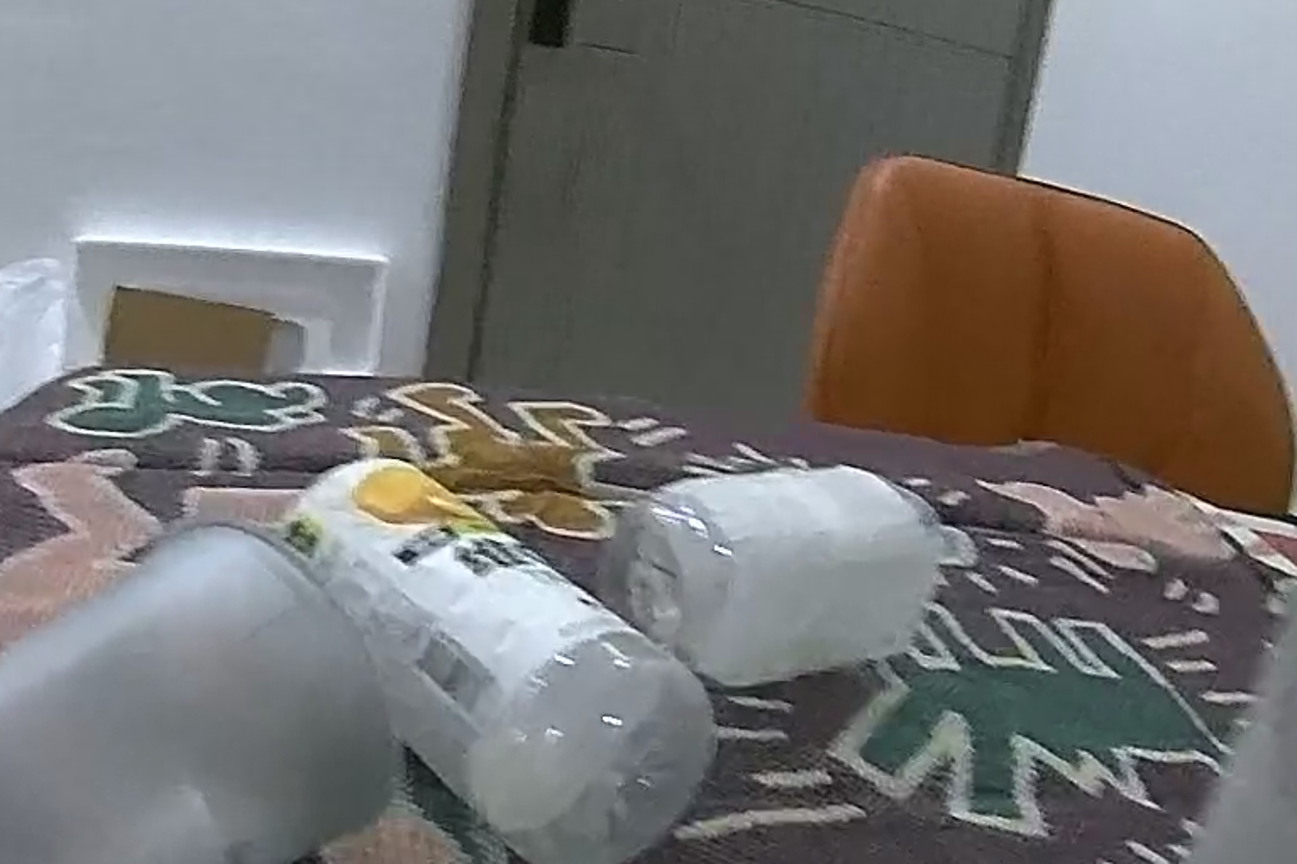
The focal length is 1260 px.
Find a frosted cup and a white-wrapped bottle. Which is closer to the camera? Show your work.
Frosted cup: at (182, 731), depth ≈ 24.4 cm
White-wrapped bottle: at (576, 739), depth ≈ 29.1 cm
Depths: 24.4 < 29.1
Answer: frosted cup
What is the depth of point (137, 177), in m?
1.658
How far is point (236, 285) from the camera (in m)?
1.720
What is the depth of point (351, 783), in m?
0.266
